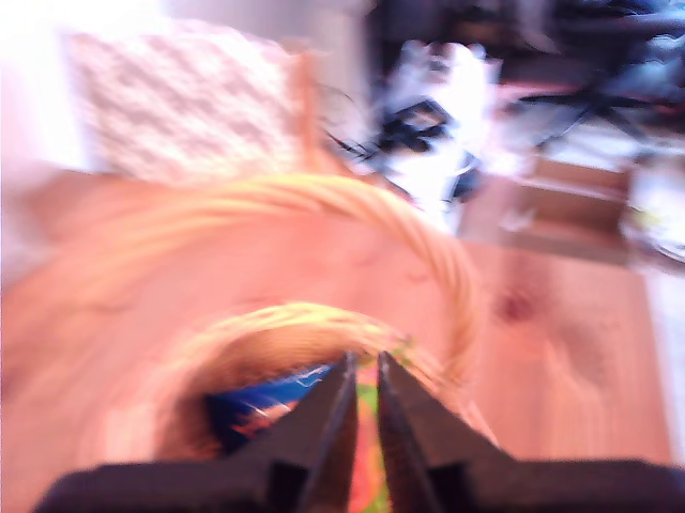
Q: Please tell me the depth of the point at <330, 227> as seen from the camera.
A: 54.3 centimeters
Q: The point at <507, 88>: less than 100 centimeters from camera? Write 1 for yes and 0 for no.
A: 0
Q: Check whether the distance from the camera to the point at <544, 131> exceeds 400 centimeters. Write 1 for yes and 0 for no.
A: 0
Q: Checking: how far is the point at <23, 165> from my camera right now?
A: 62.2 centimeters
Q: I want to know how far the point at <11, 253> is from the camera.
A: 49.1 centimeters
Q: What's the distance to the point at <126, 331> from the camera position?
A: 44.0 centimeters
